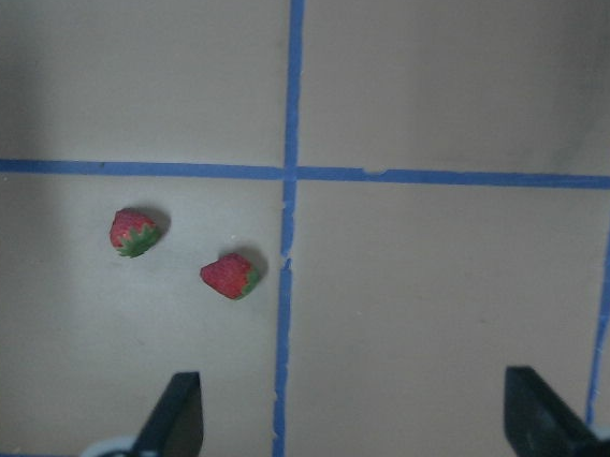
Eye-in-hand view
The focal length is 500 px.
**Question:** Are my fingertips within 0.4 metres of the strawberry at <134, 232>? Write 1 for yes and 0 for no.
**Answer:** 1

